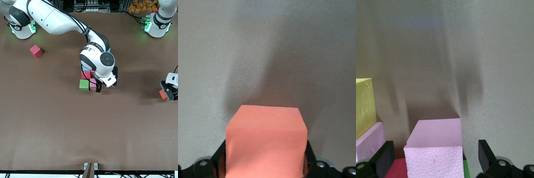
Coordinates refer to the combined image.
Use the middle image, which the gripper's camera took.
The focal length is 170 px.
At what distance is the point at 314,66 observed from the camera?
17.4cm

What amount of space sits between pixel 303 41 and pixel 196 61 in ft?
0.37

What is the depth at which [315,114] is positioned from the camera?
18.4cm

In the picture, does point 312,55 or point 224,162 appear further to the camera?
point 312,55

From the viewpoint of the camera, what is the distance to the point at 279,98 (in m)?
0.18

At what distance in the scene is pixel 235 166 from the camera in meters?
0.13

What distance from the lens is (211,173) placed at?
101mm

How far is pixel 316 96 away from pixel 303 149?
70 millimetres

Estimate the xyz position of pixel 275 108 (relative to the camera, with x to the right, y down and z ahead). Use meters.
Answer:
(0.009, 0.020, 0.177)

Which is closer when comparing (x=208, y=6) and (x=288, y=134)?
(x=288, y=134)

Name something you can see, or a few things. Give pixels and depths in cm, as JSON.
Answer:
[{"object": "orange block", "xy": [265, 150], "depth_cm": 12.9}]

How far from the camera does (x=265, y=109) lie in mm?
171

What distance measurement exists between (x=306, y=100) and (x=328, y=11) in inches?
3.67

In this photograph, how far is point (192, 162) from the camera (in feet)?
0.65

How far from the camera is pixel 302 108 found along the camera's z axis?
7.19 inches

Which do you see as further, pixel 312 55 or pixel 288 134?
pixel 312 55

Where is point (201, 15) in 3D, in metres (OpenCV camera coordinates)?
(-0.065, -0.073, 0.168)

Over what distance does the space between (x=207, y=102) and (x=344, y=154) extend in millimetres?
169
